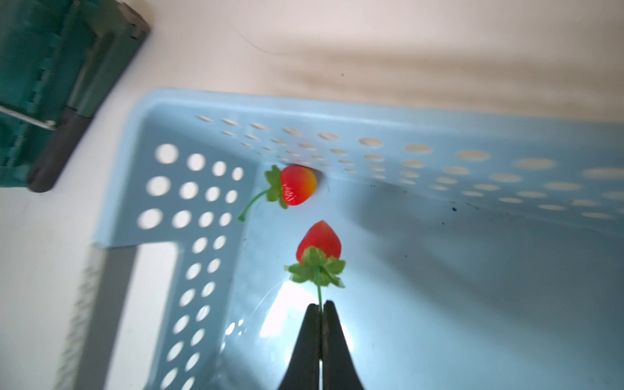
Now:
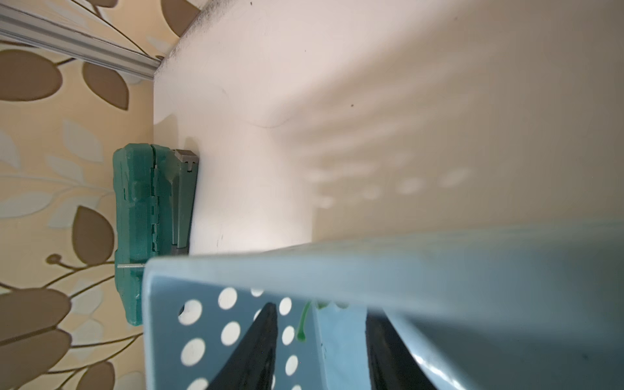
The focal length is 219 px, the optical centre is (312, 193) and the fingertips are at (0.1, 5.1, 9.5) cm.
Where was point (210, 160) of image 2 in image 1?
[164, 41]
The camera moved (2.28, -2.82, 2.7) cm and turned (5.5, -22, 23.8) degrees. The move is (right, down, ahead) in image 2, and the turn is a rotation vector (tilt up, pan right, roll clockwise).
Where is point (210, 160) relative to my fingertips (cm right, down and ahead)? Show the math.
Match in image 1: (164, 41)
Lens distortion: small, but non-square pixels can throw off triangulation
Depth by eye ≈ 23.6 cm
Right of the camera ≈ -11.0 cm
Down from the camera ≈ -3.3 cm
Offset = (right, down, depth) - fingertips = (-11.0, -3.3, 23.6) - (0.1, 5.1, 9.5) = (-11.1, -8.4, 14.1) cm
Would the fingertips close on that exact spot? no
